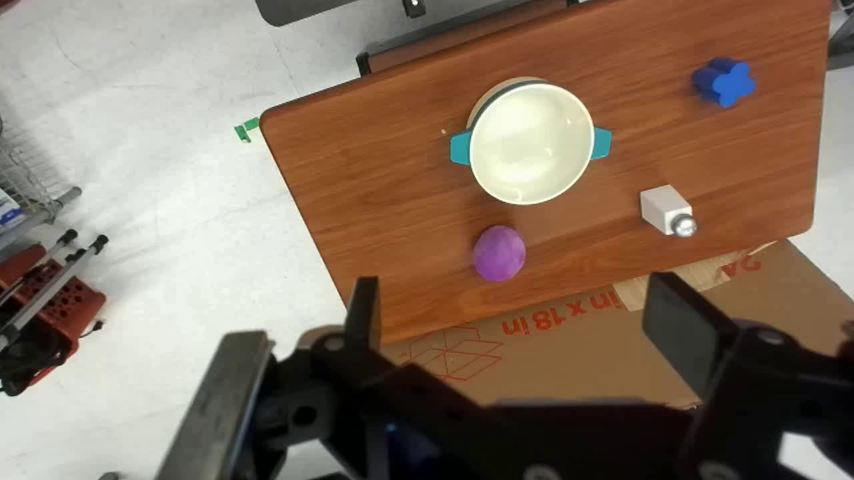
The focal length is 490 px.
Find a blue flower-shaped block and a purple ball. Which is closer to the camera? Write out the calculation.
Blue flower-shaped block: pixel (724, 84), depth ~ 48.7 cm
Purple ball: pixel (499, 247), depth ~ 58.4 cm
Depths: 48.7 < 58.4
Closer to the camera: blue flower-shaped block
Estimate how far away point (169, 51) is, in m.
1.141
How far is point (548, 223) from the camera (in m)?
0.613
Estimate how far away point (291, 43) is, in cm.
114.4
